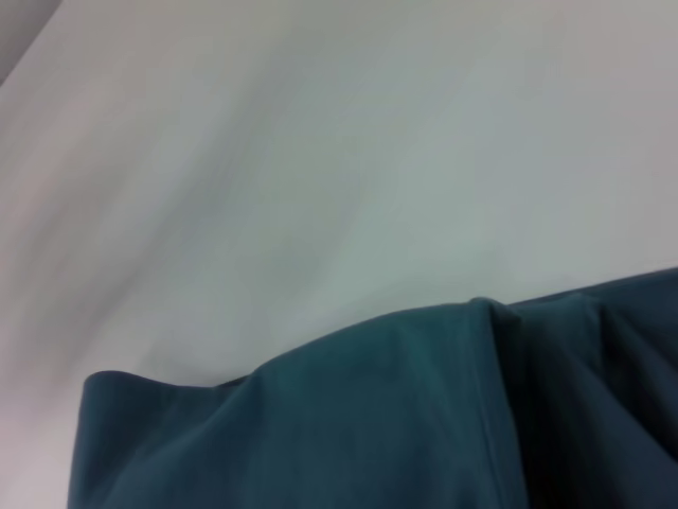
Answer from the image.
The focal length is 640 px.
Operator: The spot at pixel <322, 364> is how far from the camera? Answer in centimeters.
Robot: around 26.7 centimeters
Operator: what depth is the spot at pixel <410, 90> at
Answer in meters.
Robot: around 0.350 meters
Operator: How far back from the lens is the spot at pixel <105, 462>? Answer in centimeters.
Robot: around 29.5 centimeters
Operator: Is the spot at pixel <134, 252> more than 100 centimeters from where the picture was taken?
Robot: no
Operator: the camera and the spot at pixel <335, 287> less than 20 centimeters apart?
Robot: no
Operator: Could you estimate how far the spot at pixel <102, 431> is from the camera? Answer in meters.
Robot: around 0.302 meters
